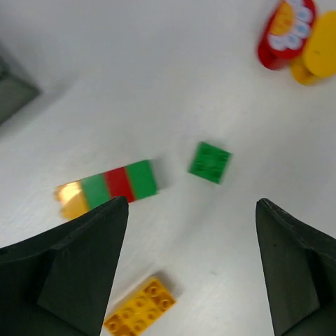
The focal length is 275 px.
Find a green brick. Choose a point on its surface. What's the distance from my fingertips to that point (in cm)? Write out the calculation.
Where the fingertips would meet: at (189, 203), depth ≈ 14.9 cm
Green brick: at (210, 162), depth ≈ 25.2 cm
Ahead = object depth − fingertip depth = 25.2 − 14.9 = 10.3 cm
Right of the fingertips ≈ 1.5 cm
Down from the fingertips ≈ -2.6 cm
Total distance = √(ahead² + right² + down²) = √(10.3² + 1.5² + (-2.6)²) = 10.7 cm
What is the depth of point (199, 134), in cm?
26.8
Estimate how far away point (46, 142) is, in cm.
25.2
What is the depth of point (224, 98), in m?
0.27
